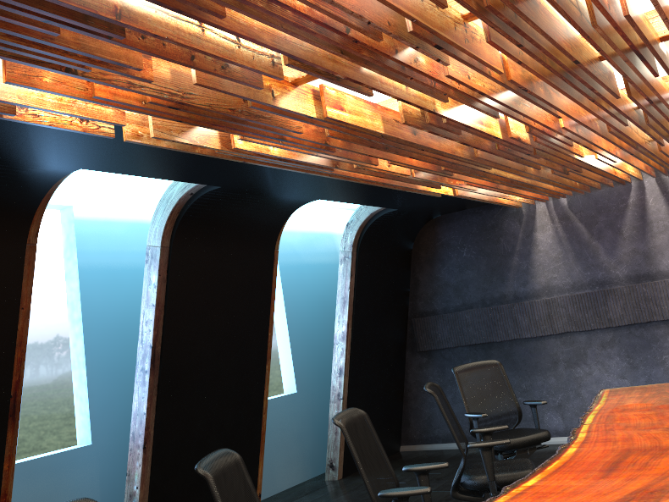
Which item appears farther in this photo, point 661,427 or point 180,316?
point 180,316

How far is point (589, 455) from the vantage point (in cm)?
447

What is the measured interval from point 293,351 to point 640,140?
16.7 feet

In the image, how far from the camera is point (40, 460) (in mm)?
6456

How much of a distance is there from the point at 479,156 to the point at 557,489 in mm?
3010

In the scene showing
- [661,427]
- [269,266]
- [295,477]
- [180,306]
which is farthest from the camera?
[295,477]

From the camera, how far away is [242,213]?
708 centimetres

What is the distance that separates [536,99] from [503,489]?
7.61 ft

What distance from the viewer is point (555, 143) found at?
6.03 m

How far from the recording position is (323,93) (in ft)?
14.0

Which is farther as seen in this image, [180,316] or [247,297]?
[247,297]

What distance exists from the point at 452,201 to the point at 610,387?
2.89 metres

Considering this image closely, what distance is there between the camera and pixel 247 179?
6.12m

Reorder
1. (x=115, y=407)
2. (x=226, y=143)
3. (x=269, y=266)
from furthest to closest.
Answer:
(x=269, y=266) > (x=115, y=407) > (x=226, y=143)

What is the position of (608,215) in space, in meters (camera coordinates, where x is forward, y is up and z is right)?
(9.28, 0.45, 3.35)

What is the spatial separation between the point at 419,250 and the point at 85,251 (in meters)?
4.95

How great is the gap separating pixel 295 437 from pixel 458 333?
2563 millimetres

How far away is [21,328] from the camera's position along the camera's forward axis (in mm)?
5325

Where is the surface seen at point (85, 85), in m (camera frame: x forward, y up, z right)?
(3.34, 0.76, -1.16)

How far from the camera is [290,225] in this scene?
33.9 ft

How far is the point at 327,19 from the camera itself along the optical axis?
116 inches

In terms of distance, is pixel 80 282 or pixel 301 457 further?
pixel 301 457

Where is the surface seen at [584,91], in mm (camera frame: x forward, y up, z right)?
(4639, 996, 1564)
